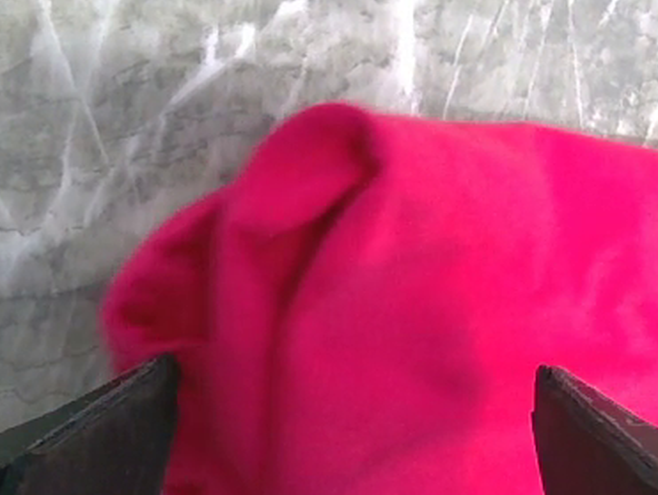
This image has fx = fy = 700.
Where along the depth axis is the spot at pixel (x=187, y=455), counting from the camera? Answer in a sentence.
The depth is 15.9 centimetres.

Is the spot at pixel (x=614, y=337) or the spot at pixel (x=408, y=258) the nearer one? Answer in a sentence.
I'd say the spot at pixel (x=408, y=258).

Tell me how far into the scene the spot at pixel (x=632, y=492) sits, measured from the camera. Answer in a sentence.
The spot at pixel (x=632, y=492) sits about 8.5 centimetres away.

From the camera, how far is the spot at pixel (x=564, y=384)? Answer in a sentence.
I'd say 12.4 centimetres.

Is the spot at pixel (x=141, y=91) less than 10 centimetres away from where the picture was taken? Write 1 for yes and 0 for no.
0

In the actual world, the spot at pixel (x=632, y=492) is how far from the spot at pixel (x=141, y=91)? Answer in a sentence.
The distance is about 12.4 centimetres.

